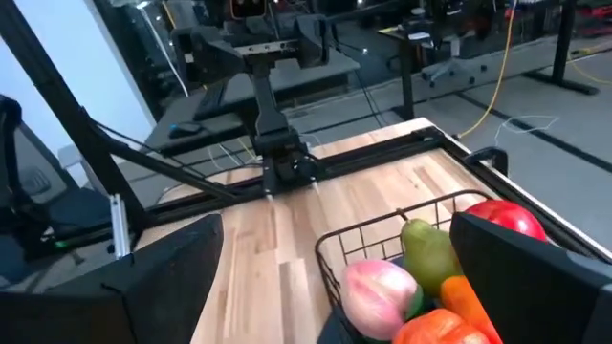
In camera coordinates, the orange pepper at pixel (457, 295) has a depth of 0.283 metres.
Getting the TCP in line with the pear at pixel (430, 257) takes 0.119 metres to the right and 0.150 metres down.
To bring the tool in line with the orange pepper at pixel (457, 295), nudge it right.
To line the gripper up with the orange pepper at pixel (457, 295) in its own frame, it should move 0.123 metres to the right and 0.151 metres down.
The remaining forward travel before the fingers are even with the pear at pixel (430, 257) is 0.186 metres.
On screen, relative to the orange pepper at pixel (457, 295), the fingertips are higher.
